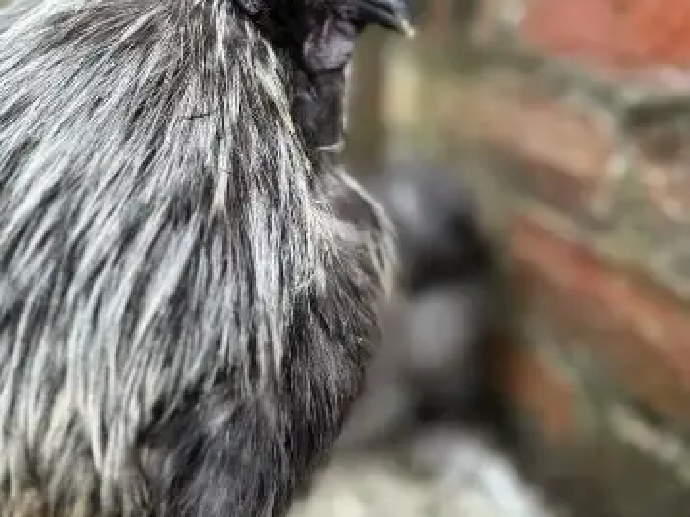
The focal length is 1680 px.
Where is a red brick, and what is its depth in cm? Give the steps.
Pixel: (534, 137)
Edges: (450, 91), (610, 178)
Size in pixels = √((610 − 450)² + (178 − 91)²) = 182 px
Real size ≈ 14.6 cm
Depth = focal length × real size ÷ size in pixels = 1680 × 14.6 ÷ 182 = 134.8 cm
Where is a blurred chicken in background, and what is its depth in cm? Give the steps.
Pixel: (428, 311)
Edges: (421, 427), (440, 164)
Size in pixels = √((440 − 421)² + (427 − 164)²) = 264 px
Real size ≈ 22.6 cm
Depth = focal length × real size ÷ size in pixels = 1680 × 22.6 ÷ 264 = 143.8 cm
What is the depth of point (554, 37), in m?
1.313
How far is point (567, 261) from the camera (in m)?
1.305
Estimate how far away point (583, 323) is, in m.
1.290
